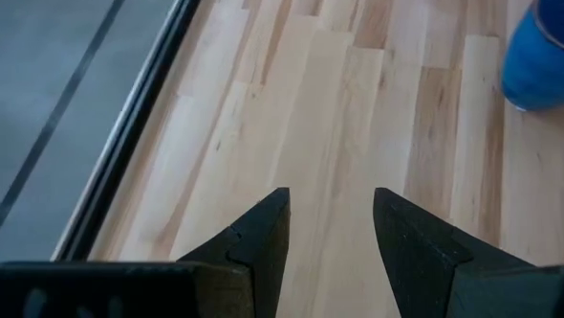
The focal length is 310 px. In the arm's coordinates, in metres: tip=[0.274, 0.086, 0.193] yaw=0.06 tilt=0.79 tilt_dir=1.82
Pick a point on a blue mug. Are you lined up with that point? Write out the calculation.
Blue mug: at (557, 67)
Spot straight below the gripper: (362, 256)
Gap right in the image ≈ 0.164 m
Gap up in the image ≈ 0.127 m
Image right, in the arm's axes = (cos(yaw), sin(yaw)) = (cos(0.06), sin(0.06)) = (0.998, 0.060)
Image up, in the arm's axes = (-sin(yaw), cos(yaw)) = (-0.060, 0.998)
Move = gap right * image right + gap up * image up = 0.164 * (0.998, 0.060) + 0.127 * (-0.060, 0.998) = (0.156, 0.137) m
Goal = tip + move = (0.274, 0.086) + (0.156, 0.137) = (0.430, 0.223) m
Distance to move = sqrt(0.156^2 + 0.137^2) = 0.208 m
Lined up (within 0.02 m)? 0.208 >= 0.02, so no
